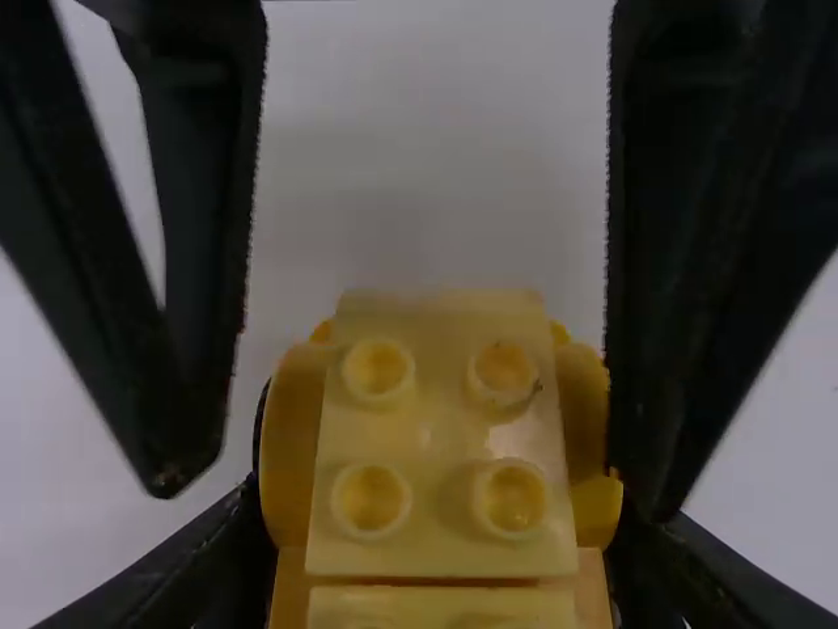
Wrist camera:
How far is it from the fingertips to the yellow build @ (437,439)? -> 31 mm
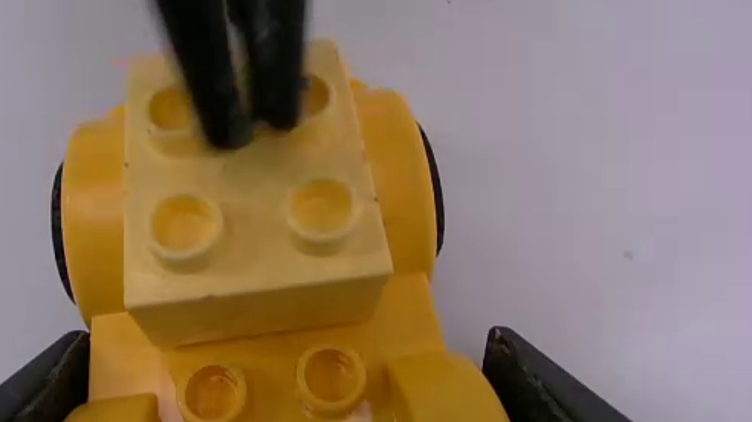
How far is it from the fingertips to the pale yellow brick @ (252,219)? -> 34 mm
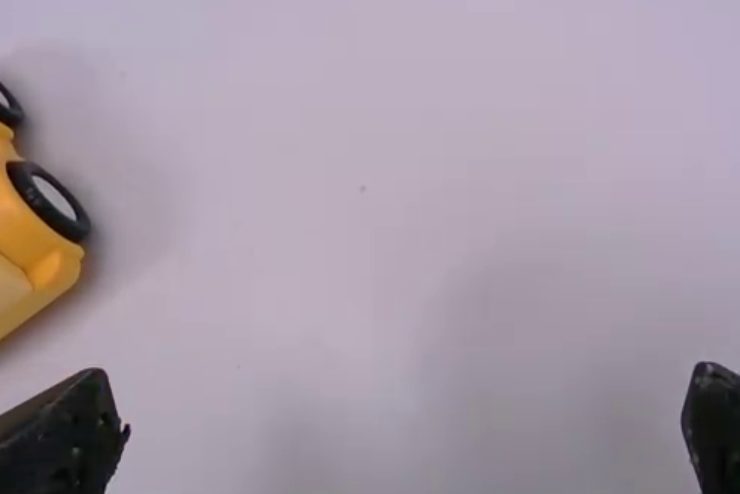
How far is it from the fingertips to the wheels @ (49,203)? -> 114 mm
